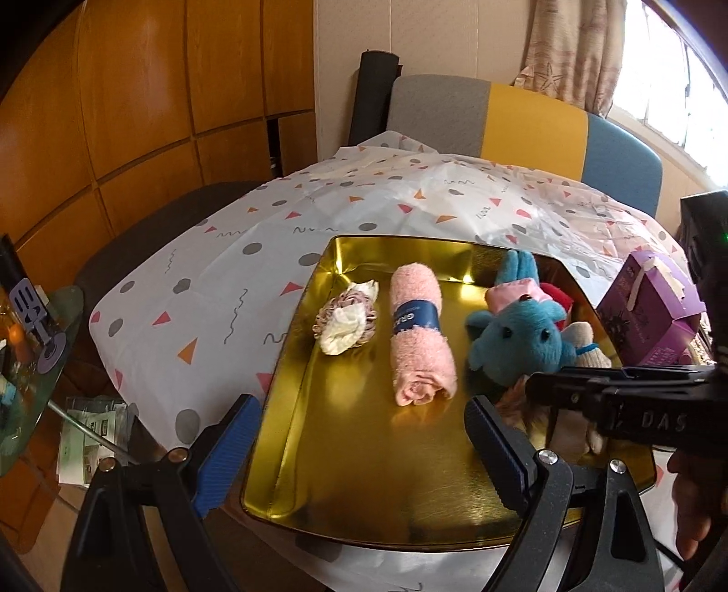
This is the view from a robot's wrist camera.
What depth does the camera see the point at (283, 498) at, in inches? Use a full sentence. The distance from the camera to the point at (283, 498) is 6.1 in.
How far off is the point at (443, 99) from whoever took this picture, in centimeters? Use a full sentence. In camera coordinates, the point at (443, 99) has a depth of 76.8 cm.
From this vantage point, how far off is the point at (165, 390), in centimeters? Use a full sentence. The depth of the point at (165, 390) is 21.4 cm.
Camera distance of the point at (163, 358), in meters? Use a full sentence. From the lens, the point at (163, 358) is about 0.241 m away.
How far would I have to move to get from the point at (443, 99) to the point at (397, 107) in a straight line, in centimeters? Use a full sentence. Between the point at (443, 99) and the point at (397, 107), the distance is 18.7 cm.
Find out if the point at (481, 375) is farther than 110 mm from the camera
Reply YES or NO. YES
